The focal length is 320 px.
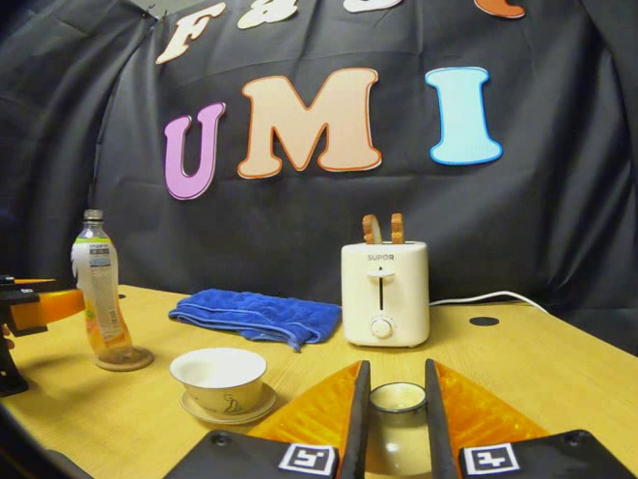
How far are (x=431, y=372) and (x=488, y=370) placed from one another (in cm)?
26.7

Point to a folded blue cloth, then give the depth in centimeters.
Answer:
(257, 314), 54.6 centimeters

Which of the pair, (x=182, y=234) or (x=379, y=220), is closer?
(x=379, y=220)

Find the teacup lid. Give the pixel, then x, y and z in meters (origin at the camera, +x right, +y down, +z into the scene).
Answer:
[398, 419], at (0.027, 0.086, 0.106)

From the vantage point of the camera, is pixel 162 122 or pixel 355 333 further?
pixel 162 122

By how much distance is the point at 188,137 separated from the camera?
3.015ft

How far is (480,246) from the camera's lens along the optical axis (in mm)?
626

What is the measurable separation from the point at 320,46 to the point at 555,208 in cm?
81.5

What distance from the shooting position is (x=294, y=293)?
835 mm

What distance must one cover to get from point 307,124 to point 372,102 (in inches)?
6.98

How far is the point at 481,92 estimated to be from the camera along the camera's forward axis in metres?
0.619

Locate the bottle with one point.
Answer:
(100, 299)

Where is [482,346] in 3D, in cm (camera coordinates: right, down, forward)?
(23.5, 18.8, 39.4)

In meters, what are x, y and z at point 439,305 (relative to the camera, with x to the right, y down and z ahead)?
(0.274, 0.179, 0.666)

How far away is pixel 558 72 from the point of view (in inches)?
19.76

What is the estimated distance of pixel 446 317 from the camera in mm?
572

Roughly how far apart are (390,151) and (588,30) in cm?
76.6

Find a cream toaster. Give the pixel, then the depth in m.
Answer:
(384, 292), 0.423 m

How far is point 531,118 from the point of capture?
0.559m

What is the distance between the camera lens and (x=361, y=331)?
1.454 ft

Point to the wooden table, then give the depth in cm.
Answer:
[604, 396], 16.9 cm

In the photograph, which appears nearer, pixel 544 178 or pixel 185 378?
pixel 185 378
